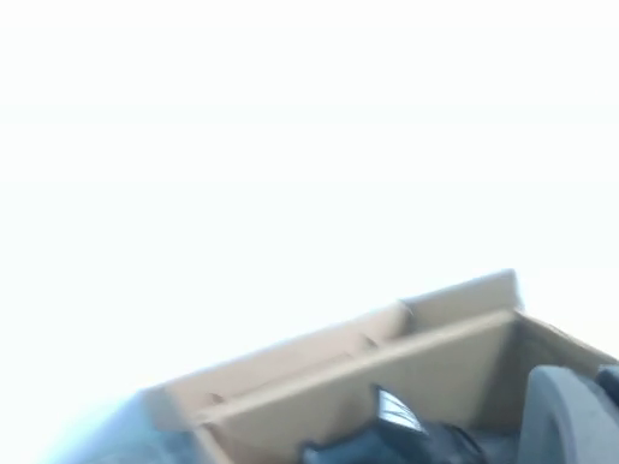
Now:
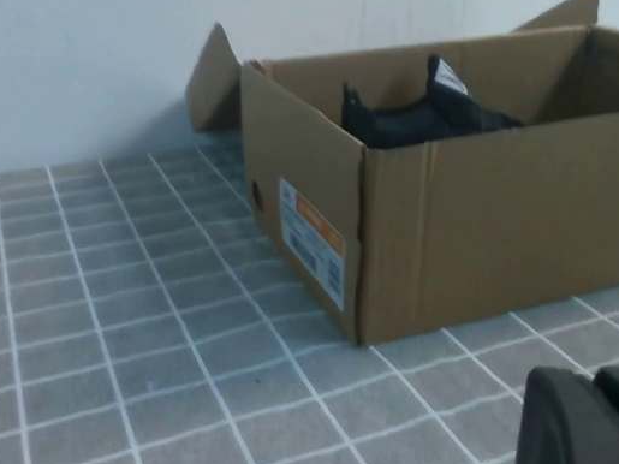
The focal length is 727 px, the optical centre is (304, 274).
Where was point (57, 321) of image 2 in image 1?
out of view
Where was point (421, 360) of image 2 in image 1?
out of view
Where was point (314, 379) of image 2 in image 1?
out of view
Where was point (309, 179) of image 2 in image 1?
out of view
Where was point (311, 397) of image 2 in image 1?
out of view
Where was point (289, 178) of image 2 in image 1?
out of view
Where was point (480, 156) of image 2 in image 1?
out of view
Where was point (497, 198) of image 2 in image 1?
out of view
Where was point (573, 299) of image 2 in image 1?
out of view
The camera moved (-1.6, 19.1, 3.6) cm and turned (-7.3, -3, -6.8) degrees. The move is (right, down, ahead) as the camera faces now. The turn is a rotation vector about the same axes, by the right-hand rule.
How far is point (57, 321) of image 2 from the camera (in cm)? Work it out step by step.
In image 1: out of view, so can't triangulate
Depth ≈ 46.4 cm
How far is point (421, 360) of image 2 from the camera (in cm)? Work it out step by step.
In image 1: out of view, so can't triangulate
Depth ≈ 41.8 cm
